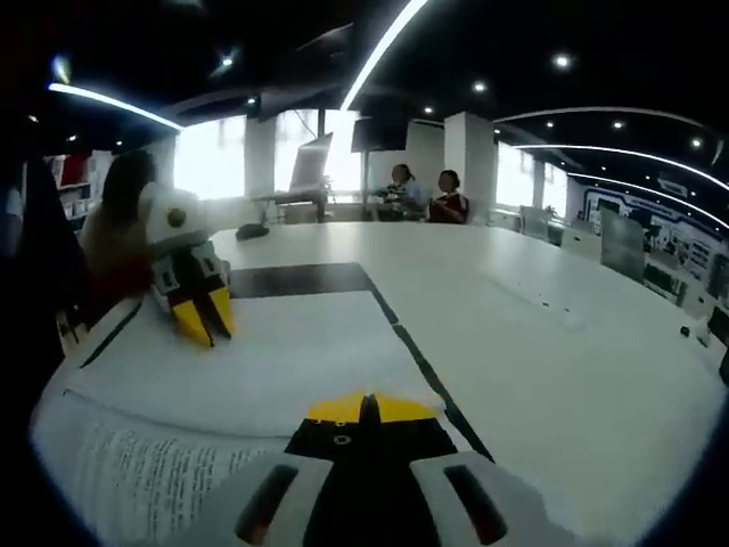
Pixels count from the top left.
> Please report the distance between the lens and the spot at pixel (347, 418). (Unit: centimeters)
roughly 7.9cm
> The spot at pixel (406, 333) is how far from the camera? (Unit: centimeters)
roughly 19.9cm
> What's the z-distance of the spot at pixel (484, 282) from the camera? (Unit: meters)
roughly 0.319m
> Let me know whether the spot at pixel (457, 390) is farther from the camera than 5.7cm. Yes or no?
yes
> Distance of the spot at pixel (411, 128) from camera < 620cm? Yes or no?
yes
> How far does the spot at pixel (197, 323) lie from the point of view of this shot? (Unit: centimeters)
roughly 15.9cm
